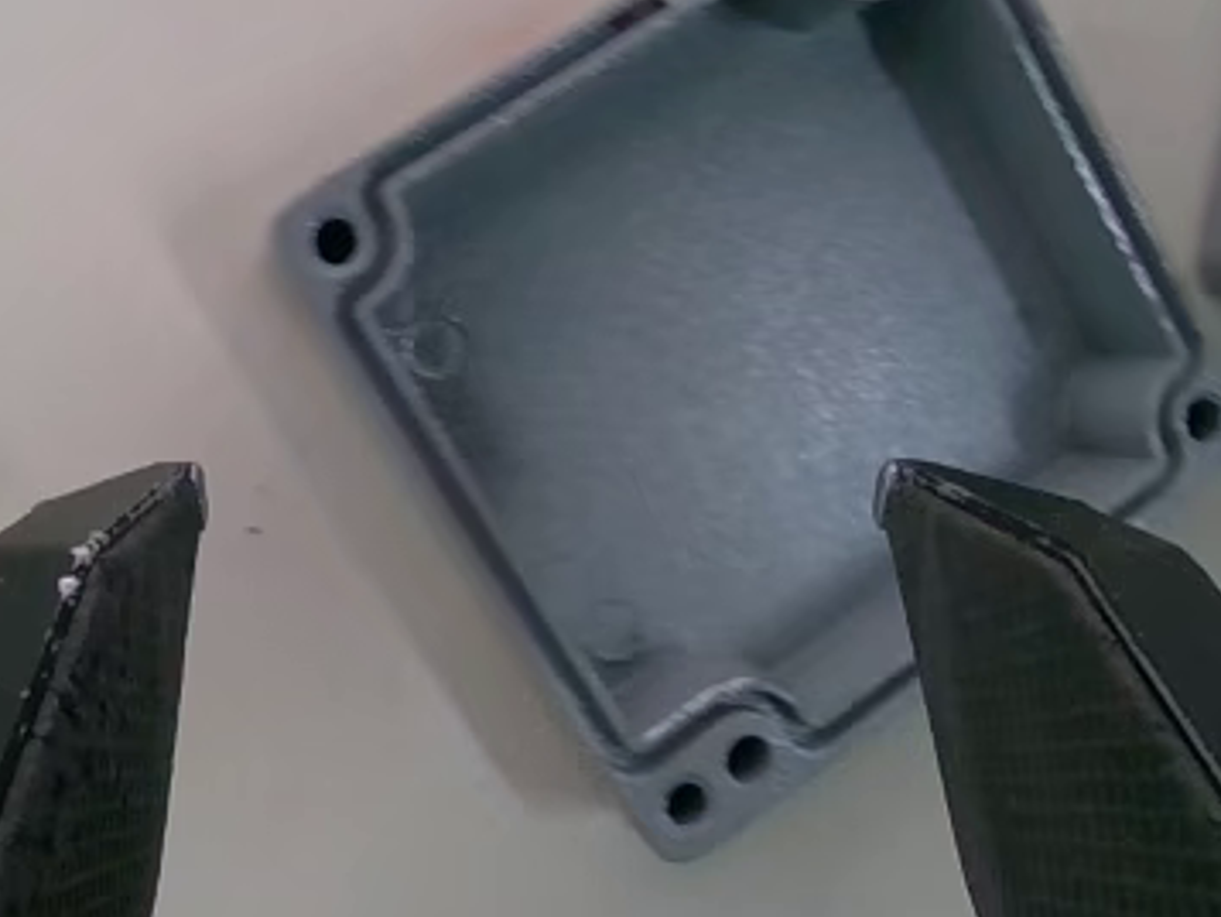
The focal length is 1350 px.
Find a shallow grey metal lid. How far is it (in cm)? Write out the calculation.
Position in the image: (774, 323)
Edge pixels: (471, 544), (1098, 140)
Size in pixels = √((1098 - 471)² + (544 - 140)²) = 746 px
True size ≈ 7.7 cm
Distance from the camera = focal length × true size / size in pixels = 1350 × 7.7 / 746 = 13.9 cm
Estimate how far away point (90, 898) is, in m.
0.067
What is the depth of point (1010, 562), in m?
0.079
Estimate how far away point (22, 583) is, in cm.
7.3
